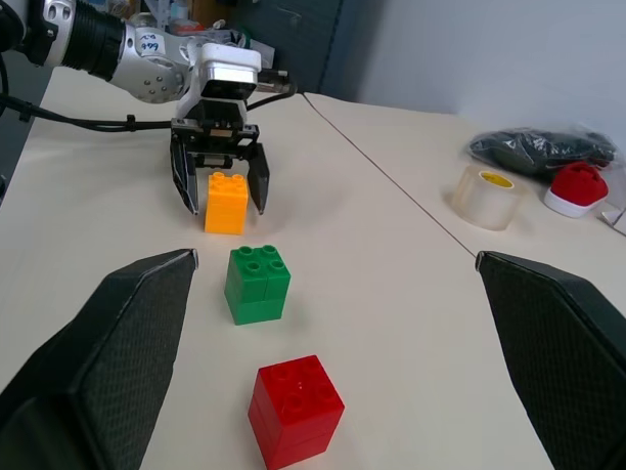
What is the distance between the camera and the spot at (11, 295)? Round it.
approx. 23 cm
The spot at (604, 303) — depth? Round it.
approx. 7 cm
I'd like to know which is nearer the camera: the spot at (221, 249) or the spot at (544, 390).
the spot at (544, 390)
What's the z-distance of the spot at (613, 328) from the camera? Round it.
approx. 6 cm
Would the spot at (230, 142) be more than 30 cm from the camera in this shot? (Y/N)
Y
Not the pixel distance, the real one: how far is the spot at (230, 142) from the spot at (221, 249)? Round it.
approx. 10 cm
